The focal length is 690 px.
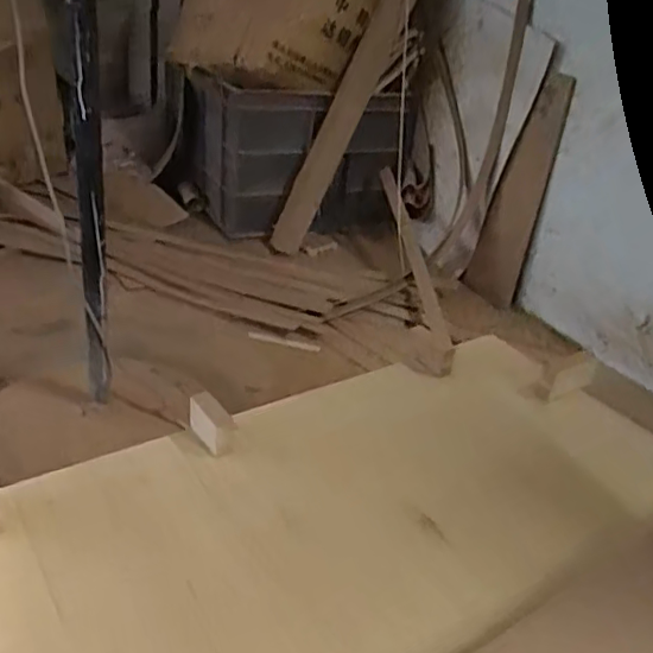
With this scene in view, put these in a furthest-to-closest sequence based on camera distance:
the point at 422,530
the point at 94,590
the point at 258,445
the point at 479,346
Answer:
the point at 479,346, the point at 258,445, the point at 422,530, the point at 94,590

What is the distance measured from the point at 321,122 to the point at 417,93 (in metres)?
0.347

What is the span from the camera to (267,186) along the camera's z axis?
2.214 meters

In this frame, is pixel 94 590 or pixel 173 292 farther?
pixel 173 292

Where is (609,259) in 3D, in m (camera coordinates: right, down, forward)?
(0.724, -0.172, 1.768)

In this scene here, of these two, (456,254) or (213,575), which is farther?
(456,254)

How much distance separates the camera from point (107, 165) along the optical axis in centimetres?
268.5

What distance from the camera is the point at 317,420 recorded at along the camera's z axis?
56.7 centimetres

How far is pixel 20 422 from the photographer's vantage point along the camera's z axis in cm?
117.5

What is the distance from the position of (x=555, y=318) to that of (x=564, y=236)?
0.774 ft

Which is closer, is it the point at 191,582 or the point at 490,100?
the point at 191,582

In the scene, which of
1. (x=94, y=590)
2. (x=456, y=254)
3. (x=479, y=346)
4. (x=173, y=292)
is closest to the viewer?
(x=94, y=590)

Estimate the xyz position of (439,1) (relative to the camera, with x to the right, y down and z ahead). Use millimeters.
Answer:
(328, -939, 1998)

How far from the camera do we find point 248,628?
39.7cm

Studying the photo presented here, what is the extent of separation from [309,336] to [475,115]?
857 millimetres

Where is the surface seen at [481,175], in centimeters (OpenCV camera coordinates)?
(41.4, -40.4, 184.6)

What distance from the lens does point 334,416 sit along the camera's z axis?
57.3cm

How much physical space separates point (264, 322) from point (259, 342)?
78mm

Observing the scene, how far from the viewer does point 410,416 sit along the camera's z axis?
1.906 feet

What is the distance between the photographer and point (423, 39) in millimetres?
2092

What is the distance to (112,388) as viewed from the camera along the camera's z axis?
1178 millimetres

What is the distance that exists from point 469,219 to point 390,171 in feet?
1.411

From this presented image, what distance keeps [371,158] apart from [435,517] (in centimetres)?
179.1
